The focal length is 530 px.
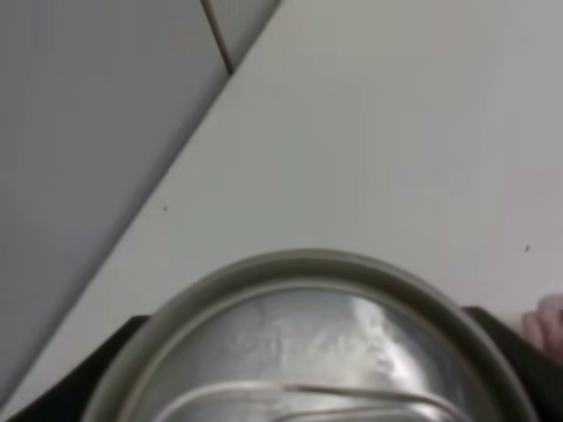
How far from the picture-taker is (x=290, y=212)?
210 millimetres

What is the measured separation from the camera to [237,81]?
9.26 inches

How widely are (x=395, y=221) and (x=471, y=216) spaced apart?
0.028m

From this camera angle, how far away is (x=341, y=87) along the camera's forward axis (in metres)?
0.229

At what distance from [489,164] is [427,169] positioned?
0.92 inches

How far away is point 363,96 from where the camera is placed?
22.7 cm

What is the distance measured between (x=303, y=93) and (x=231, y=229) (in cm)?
6.7

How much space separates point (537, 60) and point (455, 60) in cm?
3.5

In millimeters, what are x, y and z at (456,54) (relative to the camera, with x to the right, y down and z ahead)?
(73, -68, 230)

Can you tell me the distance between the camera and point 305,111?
0.225m

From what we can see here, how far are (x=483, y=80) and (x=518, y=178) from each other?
0.046 m

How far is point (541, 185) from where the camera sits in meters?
0.204

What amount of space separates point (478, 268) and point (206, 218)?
0.343ft

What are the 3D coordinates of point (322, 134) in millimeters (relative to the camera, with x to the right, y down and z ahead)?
(15, -33, 221)

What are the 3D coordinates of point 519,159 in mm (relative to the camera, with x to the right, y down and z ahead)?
(91, -21, 210)

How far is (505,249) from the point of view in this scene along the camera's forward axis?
19.5cm

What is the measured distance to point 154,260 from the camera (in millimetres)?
209

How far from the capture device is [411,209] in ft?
0.675
